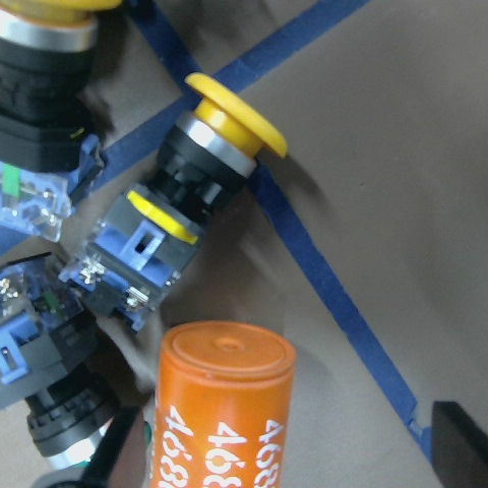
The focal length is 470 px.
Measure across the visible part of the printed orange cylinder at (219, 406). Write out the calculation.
Actual size ≈ 4.2 cm
Endpoints: (156, 401), (289, 412)
Size in the image = √((289 − 156)² + (412 − 401)²) = 133 px
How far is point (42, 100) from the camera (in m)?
0.128
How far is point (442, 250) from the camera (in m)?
0.182
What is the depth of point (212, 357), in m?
0.147
